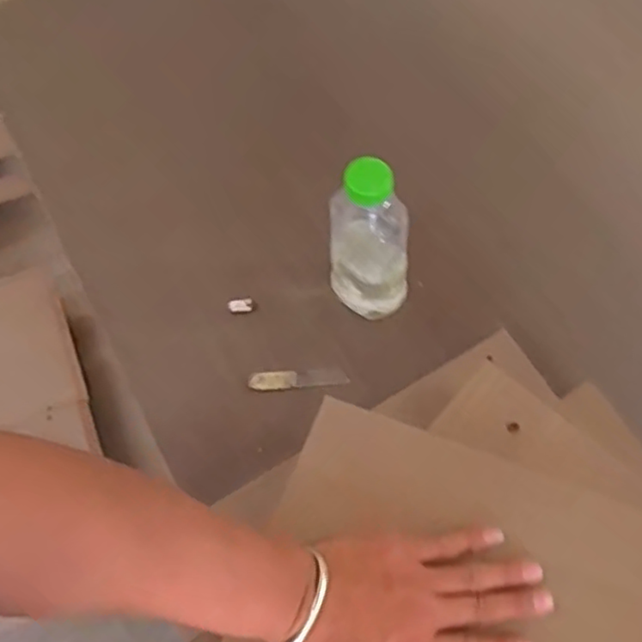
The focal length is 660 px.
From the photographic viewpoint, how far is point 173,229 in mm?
898

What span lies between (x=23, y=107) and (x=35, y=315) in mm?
594

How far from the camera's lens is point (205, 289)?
30.46 inches

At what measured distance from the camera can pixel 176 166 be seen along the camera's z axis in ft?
2.896

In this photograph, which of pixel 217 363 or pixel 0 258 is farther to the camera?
pixel 0 258

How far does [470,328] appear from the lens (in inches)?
28.20

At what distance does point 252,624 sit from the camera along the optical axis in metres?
0.400

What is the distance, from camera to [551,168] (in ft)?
2.296

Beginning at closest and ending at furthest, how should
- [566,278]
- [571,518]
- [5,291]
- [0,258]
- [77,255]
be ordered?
[571,518]
[566,278]
[77,255]
[5,291]
[0,258]

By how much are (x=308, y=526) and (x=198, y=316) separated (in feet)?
1.110

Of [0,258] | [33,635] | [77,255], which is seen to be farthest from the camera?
[0,258]

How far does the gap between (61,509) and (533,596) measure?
0.315 meters

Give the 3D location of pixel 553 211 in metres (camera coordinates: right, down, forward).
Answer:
(0.252, -0.118, 0.698)

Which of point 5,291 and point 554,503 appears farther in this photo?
point 5,291

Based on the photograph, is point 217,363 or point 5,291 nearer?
point 217,363

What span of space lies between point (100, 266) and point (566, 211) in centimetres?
57.8

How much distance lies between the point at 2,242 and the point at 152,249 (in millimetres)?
806

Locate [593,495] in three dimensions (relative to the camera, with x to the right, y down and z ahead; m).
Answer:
(0.213, 0.136, 0.498)

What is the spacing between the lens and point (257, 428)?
705mm

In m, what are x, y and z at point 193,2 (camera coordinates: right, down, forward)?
(-0.171, -0.434, 0.926)

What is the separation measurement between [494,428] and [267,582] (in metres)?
0.224

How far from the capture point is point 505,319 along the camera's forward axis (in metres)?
0.709

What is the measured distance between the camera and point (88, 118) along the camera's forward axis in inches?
33.58
